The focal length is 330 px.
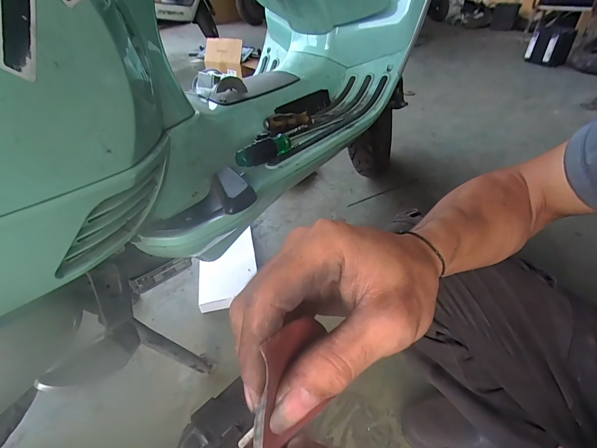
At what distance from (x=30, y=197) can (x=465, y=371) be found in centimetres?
45.9

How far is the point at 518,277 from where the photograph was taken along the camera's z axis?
36.0 cm

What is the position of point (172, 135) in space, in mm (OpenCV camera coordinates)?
(-152, -106, 394)

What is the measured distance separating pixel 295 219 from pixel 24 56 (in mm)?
838

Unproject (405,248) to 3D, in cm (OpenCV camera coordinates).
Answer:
(5.7, 1.3, 17.6)

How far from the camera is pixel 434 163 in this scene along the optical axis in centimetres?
124.5

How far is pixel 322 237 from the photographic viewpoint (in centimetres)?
15.3

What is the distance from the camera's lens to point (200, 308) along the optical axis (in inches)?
29.45

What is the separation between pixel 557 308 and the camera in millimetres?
360

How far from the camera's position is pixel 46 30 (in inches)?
8.46

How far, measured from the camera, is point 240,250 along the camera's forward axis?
0.836 m

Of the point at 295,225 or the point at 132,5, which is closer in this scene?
the point at 132,5

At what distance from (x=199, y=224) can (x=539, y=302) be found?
15.35 inches

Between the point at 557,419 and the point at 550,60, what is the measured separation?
2.503 metres

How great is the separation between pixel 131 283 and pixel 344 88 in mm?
613

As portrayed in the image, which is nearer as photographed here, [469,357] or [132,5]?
[132,5]

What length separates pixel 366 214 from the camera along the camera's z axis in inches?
40.73

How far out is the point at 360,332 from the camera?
0.144m

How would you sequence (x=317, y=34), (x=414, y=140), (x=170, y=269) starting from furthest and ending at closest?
(x=414, y=140)
(x=317, y=34)
(x=170, y=269)

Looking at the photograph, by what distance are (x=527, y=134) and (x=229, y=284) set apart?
140.4cm

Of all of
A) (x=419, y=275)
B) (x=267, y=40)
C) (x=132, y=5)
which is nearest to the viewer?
(x=419, y=275)

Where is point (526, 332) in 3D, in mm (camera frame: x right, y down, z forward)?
(245, 117, 351)

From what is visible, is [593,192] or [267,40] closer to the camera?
[593,192]
